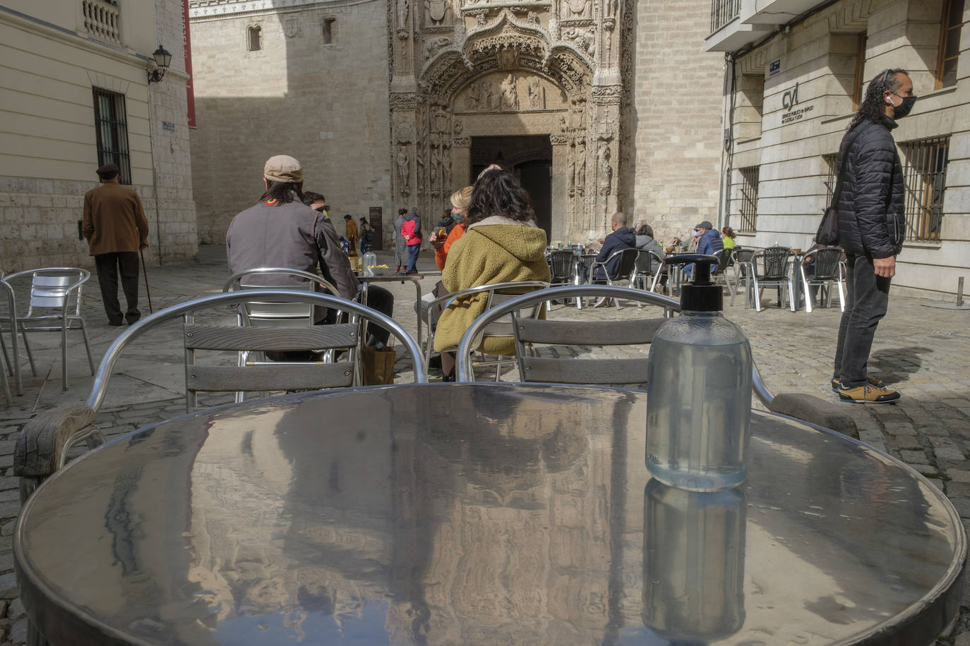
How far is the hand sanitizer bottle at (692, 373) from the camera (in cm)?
101.6
